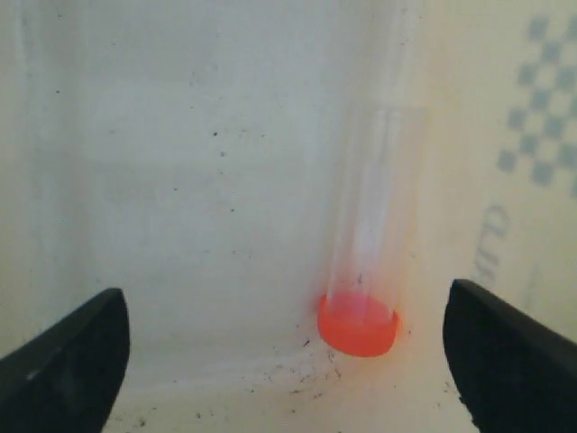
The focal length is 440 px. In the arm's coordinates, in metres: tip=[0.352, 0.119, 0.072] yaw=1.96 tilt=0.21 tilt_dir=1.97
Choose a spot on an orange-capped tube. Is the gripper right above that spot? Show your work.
Orange-capped tube: at (361, 326)
Where the gripper would land: (249, 215)
Error right in the picture ≈ 0.045 m
Error up in the picture ≈ -0.045 m
Picture right, in the arm's axes = (cos(yaw), sin(yaw)) = (cos(1.96), sin(1.96)) = (-0.379, 0.925)
Picture up, in the arm's axes = (-sin(yaw), cos(yaw)) = (-0.925, -0.379)
Move = error right × picture right + error up × picture up = 0.045 × (-0.379, 0.925) + (-0.045) × (-0.925, -0.379) = (0.025, 0.059) m
Goal = tip + move = (0.352, 0.119) + (0.025, 0.059) = (0.377, 0.178) m
Length of the move = √(0.025² + 0.059²) = 0.064 m
Lined up (within 0.02 m)? 0.064 ≥ 0.02, so no
